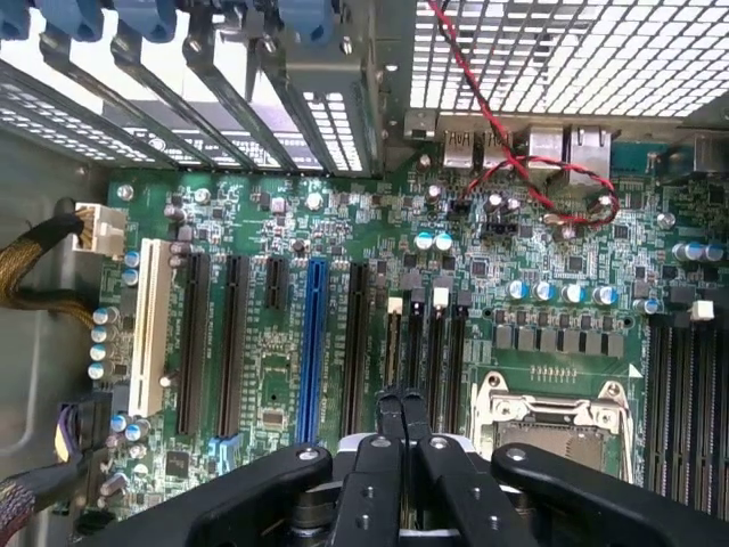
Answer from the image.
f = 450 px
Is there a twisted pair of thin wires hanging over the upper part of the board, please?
Yes, there is.
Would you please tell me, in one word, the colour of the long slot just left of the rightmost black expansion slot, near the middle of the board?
Blue
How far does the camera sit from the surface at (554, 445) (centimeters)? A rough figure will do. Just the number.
21
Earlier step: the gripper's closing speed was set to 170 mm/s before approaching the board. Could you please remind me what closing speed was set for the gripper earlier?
The gripper's closing speed was set to 170 mm/s.
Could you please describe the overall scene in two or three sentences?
A green computer motherboard sits inside a metal case, seen from above, with a row of expansion slots on the left and a metal-framed processor socket towards the lower right. A black gripper reaches in from the bottom edge, and perforated metal panels are visible along the top. Bundles of cables are plugged in on the left, and a thin twisted wire hangs down from the top.
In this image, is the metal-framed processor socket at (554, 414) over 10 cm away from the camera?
Yes
